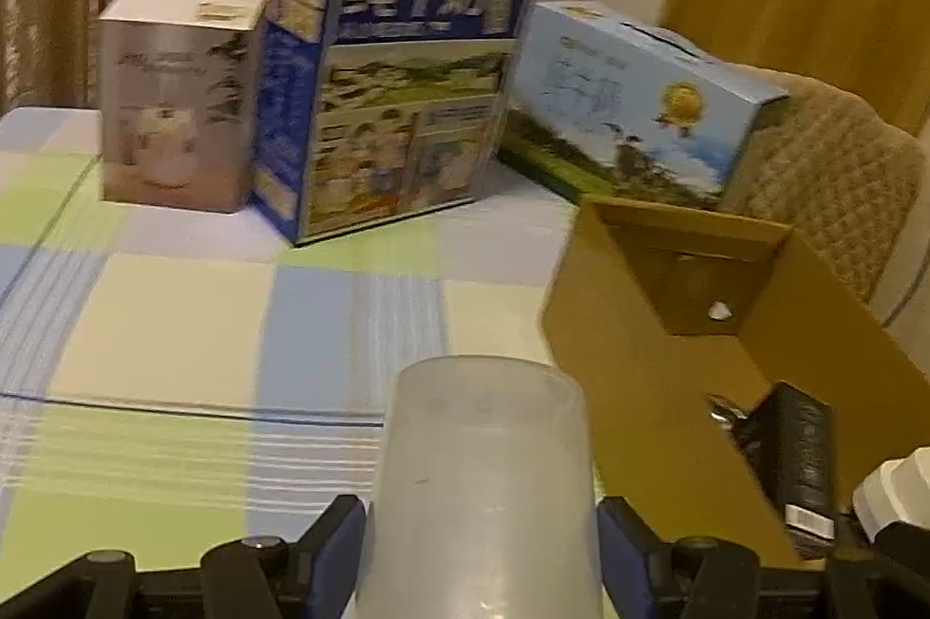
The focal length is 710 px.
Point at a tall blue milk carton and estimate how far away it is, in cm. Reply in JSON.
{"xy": [399, 81], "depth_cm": 56.7}
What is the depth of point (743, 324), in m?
0.653
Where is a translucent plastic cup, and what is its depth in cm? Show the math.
Position in the image: (479, 526)
Edges: (369, 519), (596, 519)
Span in the image = 596 - 369 = 227 px
Actual span ≈ 4.4 cm
Depth = focal length * actual span / span in the image = 710 * 4.4 / 227 = 13.8 cm
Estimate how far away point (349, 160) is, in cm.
58.6
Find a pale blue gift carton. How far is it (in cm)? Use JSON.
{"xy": [635, 103], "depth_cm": 69.9}
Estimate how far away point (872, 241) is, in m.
0.982
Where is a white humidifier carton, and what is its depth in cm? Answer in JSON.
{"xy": [180, 103], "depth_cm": 54.5}
